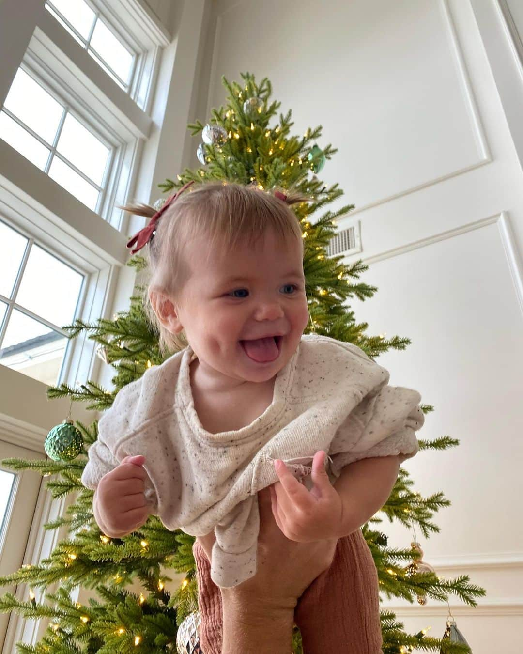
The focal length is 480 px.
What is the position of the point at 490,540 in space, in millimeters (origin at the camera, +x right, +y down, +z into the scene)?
(964, 901, 2018)

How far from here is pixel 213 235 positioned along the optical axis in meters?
0.63

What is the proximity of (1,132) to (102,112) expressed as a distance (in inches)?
33.9

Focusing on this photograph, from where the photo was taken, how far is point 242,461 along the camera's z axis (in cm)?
59

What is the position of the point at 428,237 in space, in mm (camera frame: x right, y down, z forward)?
(971, -523, 2787)

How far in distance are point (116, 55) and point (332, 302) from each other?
3.05m

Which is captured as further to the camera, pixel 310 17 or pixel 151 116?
pixel 310 17

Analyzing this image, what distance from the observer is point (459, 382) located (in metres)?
2.37

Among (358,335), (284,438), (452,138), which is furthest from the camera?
(452,138)

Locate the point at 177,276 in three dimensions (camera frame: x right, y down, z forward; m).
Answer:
(-0.12, -0.07, 0.67)

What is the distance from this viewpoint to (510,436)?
2150 mm

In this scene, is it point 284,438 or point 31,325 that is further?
point 31,325

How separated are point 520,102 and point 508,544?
230cm

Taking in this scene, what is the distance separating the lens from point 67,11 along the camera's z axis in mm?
3205

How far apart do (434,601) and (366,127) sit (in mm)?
2925

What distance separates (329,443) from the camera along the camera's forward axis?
55 centimetres

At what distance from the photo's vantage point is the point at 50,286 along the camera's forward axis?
2598 mm

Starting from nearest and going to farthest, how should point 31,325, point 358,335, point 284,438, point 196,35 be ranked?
1. point 284,438
2. point 358,335
3. point 31,325
4. point 196,35

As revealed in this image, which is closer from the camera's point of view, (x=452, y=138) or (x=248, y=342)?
(x=248, y=342)

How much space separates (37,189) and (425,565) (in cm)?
238

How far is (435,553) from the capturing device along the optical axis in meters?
2.10

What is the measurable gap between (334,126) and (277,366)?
3.39m

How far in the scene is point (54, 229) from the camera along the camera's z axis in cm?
257
